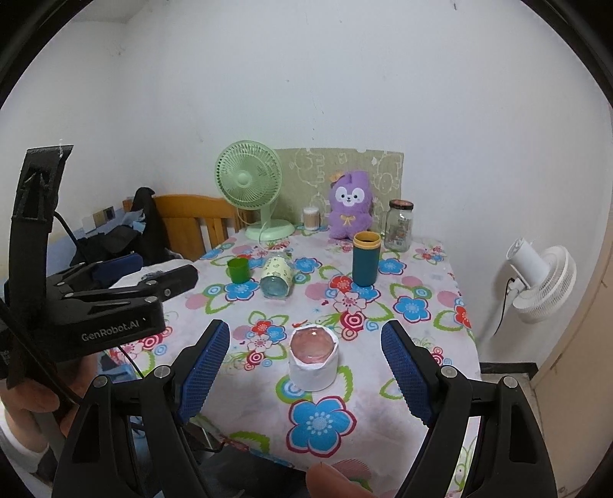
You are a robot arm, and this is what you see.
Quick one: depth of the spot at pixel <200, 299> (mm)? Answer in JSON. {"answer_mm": 492}
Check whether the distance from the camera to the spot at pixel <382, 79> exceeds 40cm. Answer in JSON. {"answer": true}
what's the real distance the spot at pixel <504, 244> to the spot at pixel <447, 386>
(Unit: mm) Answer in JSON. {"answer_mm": 907}
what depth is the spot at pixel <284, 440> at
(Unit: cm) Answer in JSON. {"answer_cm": 22.5}
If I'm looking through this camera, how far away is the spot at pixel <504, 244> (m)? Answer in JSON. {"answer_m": 0.643}
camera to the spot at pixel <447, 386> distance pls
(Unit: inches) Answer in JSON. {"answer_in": 2.5}
